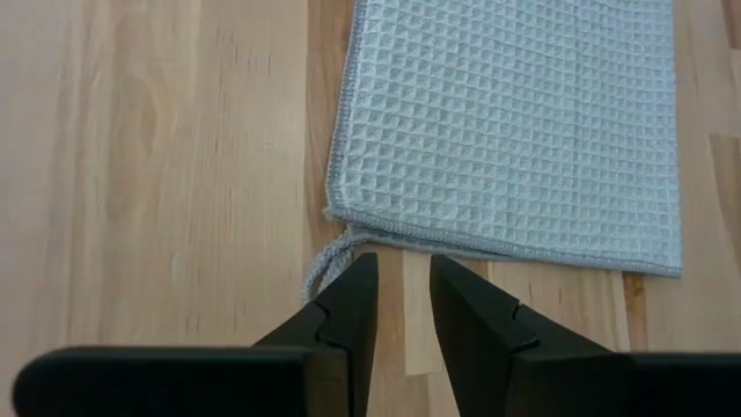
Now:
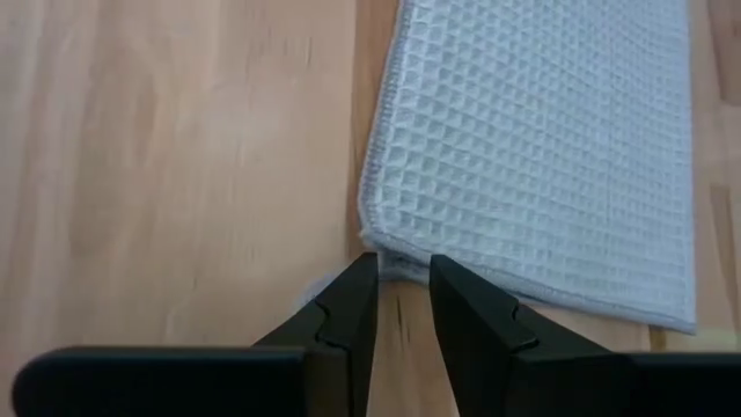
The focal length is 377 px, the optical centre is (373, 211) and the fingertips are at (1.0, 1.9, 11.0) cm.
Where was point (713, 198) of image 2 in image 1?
[714, 146]
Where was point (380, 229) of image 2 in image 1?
[343, 205]
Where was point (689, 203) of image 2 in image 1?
[674, 153]
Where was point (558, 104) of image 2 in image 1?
[515, 80]
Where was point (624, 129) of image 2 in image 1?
[594, 91]
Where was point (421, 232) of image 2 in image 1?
[381, 204]
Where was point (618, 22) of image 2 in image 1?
out of view
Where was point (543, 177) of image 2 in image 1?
[501, 148]
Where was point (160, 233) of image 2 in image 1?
[163, 208]
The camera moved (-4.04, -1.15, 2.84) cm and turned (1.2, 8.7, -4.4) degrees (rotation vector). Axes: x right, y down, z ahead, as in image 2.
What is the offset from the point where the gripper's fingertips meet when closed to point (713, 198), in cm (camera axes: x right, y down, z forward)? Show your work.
Match in image 1: (714, 146)
Lens distortion: small
Corrected for the turn = (714, 146) rotated by (-1.2, -8.7, 4.4) degrees = (624, 182)
Shift in x = 624 − 713 = -89 px
Pixels from centre = 624 − 373 = 251 px
Depth = (focal length × move right − pixels from centre × move ahead) / shift = (377 × (-4.04) − 251 × 2.84) / (-89) = (-1523.08 − 712.84) / (-89) = -2235.92 / (-89) = 25.1 cm
Right of the camera ≈ 23.0 cm
Down from the camera ≈ -0.9 cm
From the fingertips = (right, down, depth) − fingertips = (23.0, -0.9, 25.1) − (1.0, 1.9, 11.0) = (22.0, -2.8, 14.1) cm
Between the fingers? no
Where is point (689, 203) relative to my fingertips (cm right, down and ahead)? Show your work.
Match in image 1: (674, 153)
Lens distortion: small
Corrected for the turn = (674, 153) rotated by (-1.2, -8.7, 4.4) degrees = (592, 185)
Shift in x = 592 − 689 = -97 px
Pixels from centre = 592 − 373 = 219 px
Depth = (focal length × move right − pixels from centre × move ahead) / shift = (377 × (-4.04) − 219 × 2.84) / (-97) = (-1523.08 − 621.96) / (-97) = -2145.04 / (-97) = 22.1 cm
Right of the camera ≈ 18.8 cm
Down from the camera ≈ -0.5 cm
From the fingertips = (right, down, depth) − fingertips = (18.8, -0.5, 22.1) − (1.0, 1.9, 11.0) = (17.8, -2.4, 11.1) cm
Between the fingers? no
